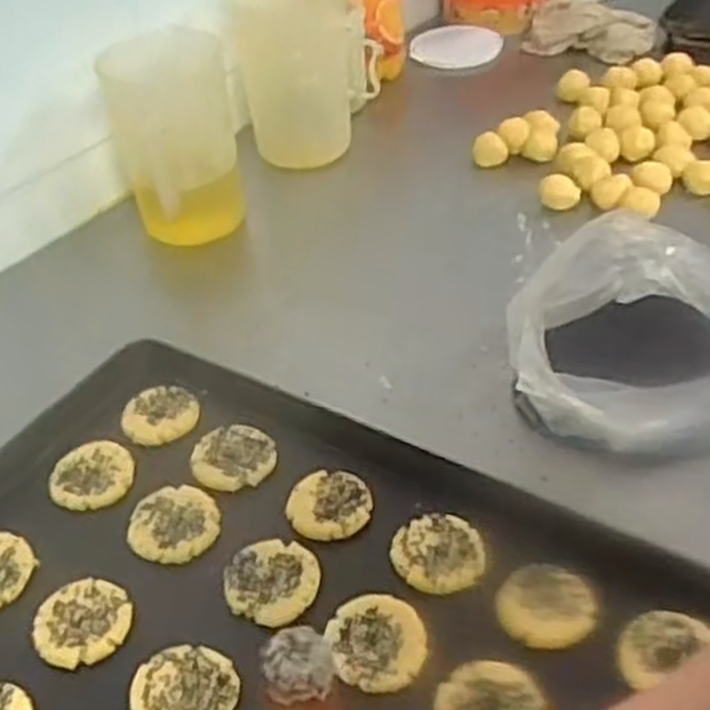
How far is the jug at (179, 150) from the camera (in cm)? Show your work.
Edges: (153, 30), (205, 244)
Actual size ≈ 23.1 cm
Apparent size = √((205 - 153)² + (244 - 30)²) = 220 px
Focal length ≈ 920 px
Distance = focal length · actual size / apparent size = 920 · 23.1 / 220 = 96.6 cm
